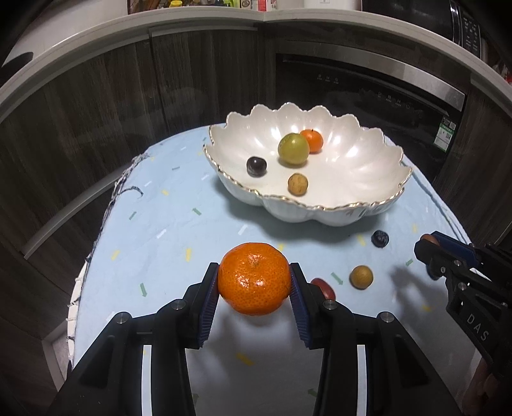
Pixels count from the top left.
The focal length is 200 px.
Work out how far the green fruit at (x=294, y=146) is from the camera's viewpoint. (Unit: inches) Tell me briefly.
Roughly 10.3in.
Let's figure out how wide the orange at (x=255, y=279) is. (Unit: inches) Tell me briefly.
About 1.6in.
